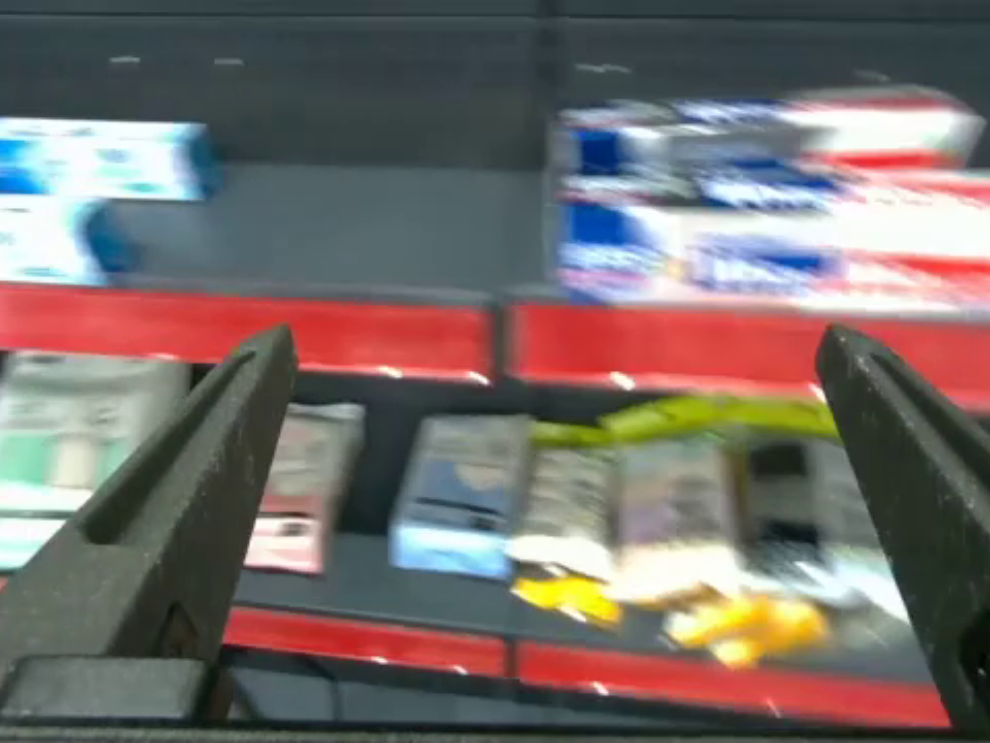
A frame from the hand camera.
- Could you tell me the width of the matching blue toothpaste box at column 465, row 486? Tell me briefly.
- 11.9 cm, roughly.
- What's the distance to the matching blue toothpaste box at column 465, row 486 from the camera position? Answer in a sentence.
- I'd say 70.9 cm.
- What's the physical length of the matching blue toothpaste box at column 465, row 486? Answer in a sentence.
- I'd guess 17.4 cm.
